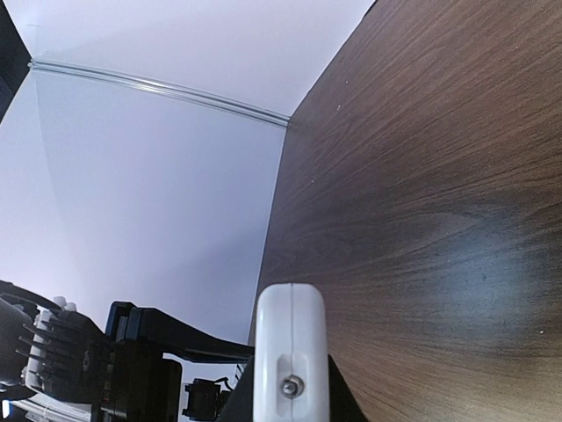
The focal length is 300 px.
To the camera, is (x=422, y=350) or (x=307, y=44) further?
(x=307, y=44)

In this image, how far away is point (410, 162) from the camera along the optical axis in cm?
27.2

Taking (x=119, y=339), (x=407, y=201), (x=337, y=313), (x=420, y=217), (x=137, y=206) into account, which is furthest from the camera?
(x=137, y=206)

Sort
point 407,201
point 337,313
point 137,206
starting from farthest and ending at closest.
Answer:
point 137,206, point 337,313, point 407,201

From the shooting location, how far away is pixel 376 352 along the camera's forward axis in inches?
9.73

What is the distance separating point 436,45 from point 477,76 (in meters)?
0.085

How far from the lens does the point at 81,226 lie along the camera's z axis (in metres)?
0.672

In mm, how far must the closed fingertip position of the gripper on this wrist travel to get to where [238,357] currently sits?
84

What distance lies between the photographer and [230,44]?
63.5 cm

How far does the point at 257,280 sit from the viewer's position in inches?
29.18

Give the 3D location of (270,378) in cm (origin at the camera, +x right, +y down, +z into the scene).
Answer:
(-0.3, 3.6, 5.7)

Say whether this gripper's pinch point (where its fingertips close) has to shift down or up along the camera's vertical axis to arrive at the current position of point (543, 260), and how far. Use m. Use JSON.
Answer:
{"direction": "up", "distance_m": 0.025}

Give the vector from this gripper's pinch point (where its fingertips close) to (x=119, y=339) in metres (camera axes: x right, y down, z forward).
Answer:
(-0.100, 0.023, 0.055)

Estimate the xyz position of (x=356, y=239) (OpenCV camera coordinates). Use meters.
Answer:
(0.083, 0.035, 0.340)

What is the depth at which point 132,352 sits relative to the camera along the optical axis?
0.456 ft

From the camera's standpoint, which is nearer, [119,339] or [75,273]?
[119,339]

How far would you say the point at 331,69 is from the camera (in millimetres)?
591

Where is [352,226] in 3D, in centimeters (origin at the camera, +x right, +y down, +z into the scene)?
(8.2, 2.1, 35.6)

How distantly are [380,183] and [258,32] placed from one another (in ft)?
1.598

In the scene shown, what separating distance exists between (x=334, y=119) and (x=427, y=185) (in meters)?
0.298

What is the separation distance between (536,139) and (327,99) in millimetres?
472

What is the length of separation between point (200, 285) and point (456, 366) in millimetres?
678

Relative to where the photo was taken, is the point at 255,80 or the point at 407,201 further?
the point at 255,80

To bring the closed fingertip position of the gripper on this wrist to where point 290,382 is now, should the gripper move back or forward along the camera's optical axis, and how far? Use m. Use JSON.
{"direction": "back", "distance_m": 0.036}

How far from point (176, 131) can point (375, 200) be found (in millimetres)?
680

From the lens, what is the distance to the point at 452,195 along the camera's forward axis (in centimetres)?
21.0

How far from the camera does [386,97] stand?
13.50 inches
